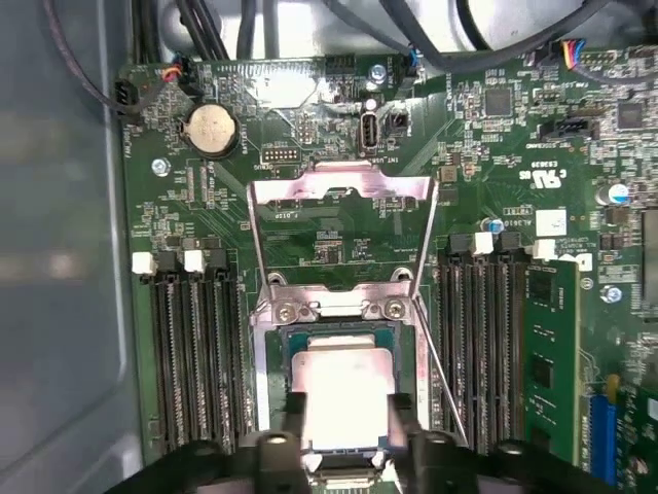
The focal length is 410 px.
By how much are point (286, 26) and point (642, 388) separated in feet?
0.70

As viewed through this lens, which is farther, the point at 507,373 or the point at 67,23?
the point at 507,373

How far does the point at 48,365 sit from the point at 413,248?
141mm

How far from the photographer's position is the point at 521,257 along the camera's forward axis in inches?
6.68

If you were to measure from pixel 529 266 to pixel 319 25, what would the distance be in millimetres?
141

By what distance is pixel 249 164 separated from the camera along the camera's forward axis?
0.576 ft

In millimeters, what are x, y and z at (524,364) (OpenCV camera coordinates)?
(84, 48, 172)

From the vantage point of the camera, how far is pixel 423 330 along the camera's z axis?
0.584 ft

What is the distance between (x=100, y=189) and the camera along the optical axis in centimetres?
16.1

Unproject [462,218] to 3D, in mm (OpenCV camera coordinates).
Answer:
(59, -14, 178)

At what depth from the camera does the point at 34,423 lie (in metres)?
0.12

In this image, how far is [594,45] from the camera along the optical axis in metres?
0.18

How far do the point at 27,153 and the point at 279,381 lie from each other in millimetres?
124

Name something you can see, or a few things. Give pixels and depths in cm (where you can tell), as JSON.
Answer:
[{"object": "coin battery", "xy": [210, 128], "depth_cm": 16.9}, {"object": "cpu cover", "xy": [339, 177]}, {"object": "green memory card", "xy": [544, 350], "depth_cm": 16.1}, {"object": "thin wire locking lever", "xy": [443, 378]}]

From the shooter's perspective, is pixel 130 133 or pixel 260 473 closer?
pixel 260 473

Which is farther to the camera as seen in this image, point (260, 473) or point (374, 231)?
point (374, 231)

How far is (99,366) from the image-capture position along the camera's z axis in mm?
155

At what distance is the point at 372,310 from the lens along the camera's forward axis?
0.570 feet
